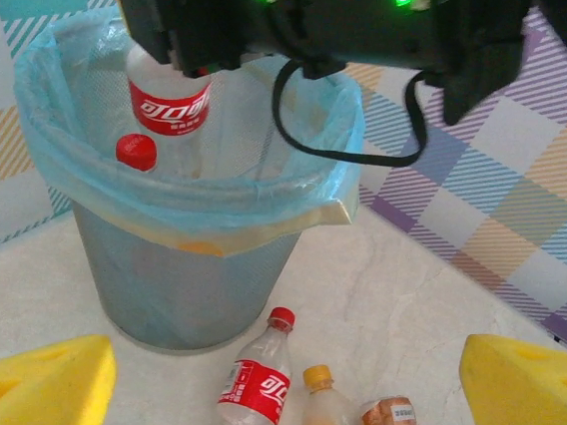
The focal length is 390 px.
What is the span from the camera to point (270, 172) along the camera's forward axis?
0.483m

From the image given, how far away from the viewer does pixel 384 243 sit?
64.4cm

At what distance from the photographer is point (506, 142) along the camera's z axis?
56.7 cm

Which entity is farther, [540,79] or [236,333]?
[540,79]

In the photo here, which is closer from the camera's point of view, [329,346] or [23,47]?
[23,47]

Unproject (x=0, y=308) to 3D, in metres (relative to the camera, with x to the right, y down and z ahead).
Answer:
(-0.313, 0.107, 0.432)

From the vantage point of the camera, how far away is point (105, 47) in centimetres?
36.1

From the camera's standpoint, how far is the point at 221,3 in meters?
0.159

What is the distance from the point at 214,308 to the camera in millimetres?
373

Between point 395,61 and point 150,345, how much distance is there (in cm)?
42.1

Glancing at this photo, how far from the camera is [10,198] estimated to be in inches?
18.75

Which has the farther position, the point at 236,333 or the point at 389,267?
the point at 389,267

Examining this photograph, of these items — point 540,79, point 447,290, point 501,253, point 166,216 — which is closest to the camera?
point 166,216

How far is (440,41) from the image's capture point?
0.103 metres

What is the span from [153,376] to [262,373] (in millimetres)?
124

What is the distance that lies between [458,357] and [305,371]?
235mm

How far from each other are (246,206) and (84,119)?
0.716 feet

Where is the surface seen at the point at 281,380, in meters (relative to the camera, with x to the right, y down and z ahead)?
(-0.002, 0.168, 0.392)

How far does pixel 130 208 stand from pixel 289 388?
0.315 meters

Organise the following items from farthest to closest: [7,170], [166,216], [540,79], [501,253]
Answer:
[501,253], [540,79], [7,170], [166,216]

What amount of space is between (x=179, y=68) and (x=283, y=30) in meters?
0.052

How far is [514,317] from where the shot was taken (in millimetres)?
598

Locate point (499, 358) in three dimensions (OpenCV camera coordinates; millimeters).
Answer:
(44, 30, 79)
